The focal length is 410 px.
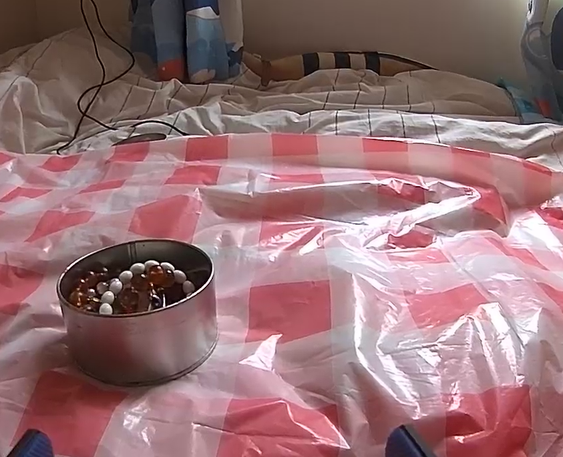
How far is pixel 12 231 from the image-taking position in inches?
13.47

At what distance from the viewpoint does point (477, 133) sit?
23.99 inches

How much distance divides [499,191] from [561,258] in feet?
0.436

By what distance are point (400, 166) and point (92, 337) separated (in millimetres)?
405

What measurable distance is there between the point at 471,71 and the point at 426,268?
871mm

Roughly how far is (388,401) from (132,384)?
13.9 centimetres

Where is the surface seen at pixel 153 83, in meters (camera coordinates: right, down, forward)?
(-0.248, -0.308, 0.783)

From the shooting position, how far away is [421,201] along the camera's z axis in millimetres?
434

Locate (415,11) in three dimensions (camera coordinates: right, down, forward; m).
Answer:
(0.360, -0.577, 0.925)

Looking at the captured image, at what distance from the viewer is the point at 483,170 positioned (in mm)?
480

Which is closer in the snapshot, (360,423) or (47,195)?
(360,423)

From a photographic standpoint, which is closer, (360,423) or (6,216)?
(360,423)

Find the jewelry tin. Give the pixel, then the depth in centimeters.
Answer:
(139, 333), 20.0 centimeters

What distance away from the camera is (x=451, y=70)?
964 millimetres

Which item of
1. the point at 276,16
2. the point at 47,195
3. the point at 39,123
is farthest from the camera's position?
the point at 276,16

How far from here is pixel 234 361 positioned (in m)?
0.229

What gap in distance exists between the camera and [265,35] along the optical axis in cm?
97.5

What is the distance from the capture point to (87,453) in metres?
0.155
